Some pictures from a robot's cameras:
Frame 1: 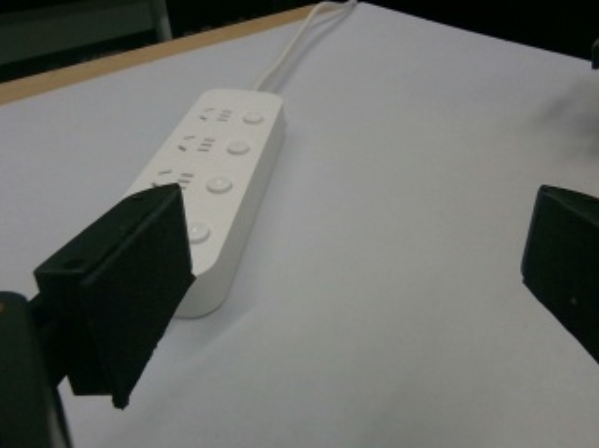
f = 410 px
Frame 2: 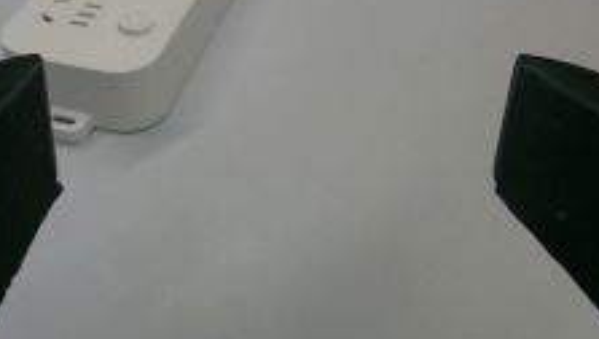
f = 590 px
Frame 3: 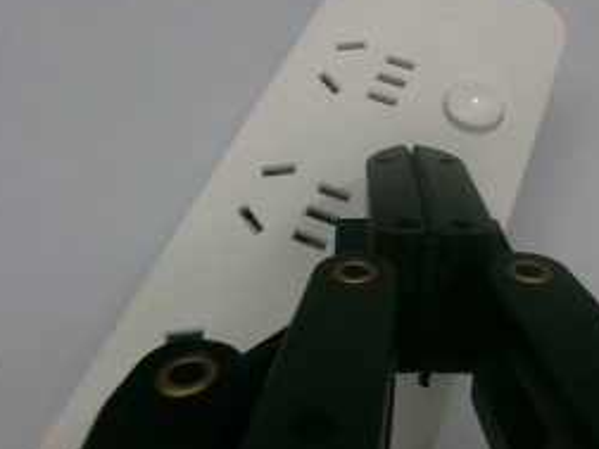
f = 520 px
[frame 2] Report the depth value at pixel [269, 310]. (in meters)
0.188
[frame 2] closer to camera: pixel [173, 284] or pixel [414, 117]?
pixel [173, 284]
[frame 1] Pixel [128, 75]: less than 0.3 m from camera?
no
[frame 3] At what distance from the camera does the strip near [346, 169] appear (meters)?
0.122
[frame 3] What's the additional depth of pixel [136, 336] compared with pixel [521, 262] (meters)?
0.036
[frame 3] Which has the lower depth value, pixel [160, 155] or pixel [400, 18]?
pixel [400, 18]
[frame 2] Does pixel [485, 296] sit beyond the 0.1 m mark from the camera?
yes
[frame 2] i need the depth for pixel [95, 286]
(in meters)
0.187
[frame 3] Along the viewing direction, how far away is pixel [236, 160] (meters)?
0.128
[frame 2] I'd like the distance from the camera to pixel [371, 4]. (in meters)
0.305
